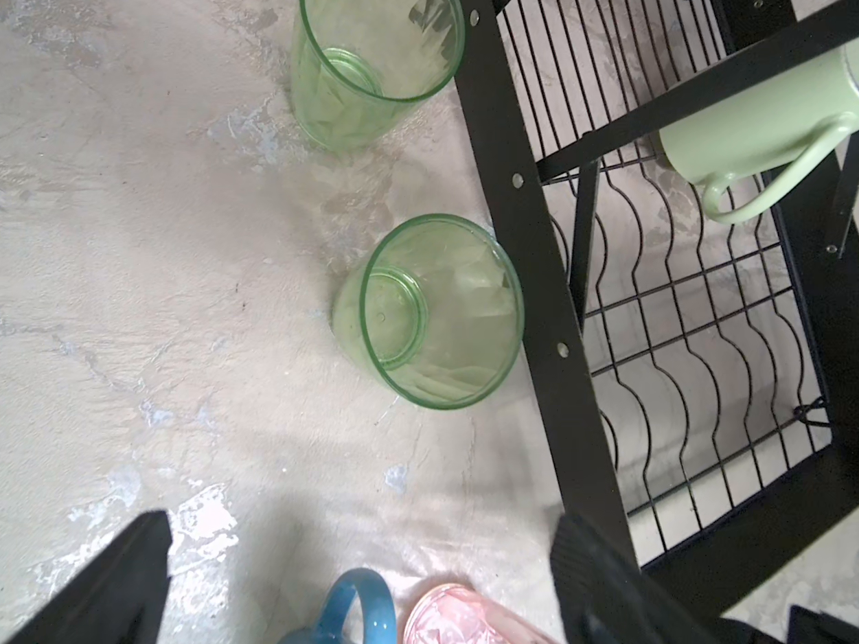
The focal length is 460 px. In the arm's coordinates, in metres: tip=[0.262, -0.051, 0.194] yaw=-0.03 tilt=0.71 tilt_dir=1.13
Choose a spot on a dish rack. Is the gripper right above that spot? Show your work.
Dish rack: at (722, 397)
Going straight down, the gripper lands at: (261, 427)
Error right in the picture ≈ 0.362 m
Error up in the picture ≈ 0.007 m
Picture right, in the arm's axes = (cos(yaw), sin(yaw)) = (cos(-0.03), sin(-0.03)) = (1.000, -0.030)
Picture up, in the arm's axes = (-sin(yaw), cos(yaw)) = (0.030, 1.000)
Move = error right * picture right + error up * picture up = 0.362 * (1.000, -0.030) + 0.007 * (0.030, 1.000) = (0.362, -0.004) m
New position = tip + move = (0.262, -0.051) + (0.362, -0.004) = (0.624, -0.055) m
Length of the move = sqrt(0.362^2 + (-0.004)^2) = 0.362 m
Lined up (within 0.02 m)? 0.362 >= 0.02, so no
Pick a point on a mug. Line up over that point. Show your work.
Mug: at (781, 125)
Going straight down, the gripper lands at: (261, 427)
Error right in the picture ≈ 0.306 m
Error up in the picture ≈ 0.172 m
Picture right, in the arm's axes = (cos(yaw), sin(yaw)) = (cos(-0.03), sin(-0.03)) = (1.000, -0.030)
Picture up, in the arm's axes = (-sin(yaw), cos(yaw)) = (0.030, 1.000)
Move = error right * picture right + error up * picture up = 0.306 * (1.000, -0.030) + 0.172 * (0.030, 1.000) = (0.311, 0.163) m
New position = tip + move = (0.262, -0.051) + (0.311, 0.163) = (0.573, 0.112) m
Length of the move = sqrt(0.311^2 + 0.163^2) = 0.351 m
Lined up already (within 0.02 m)? 0.351 >= 0.02, so no
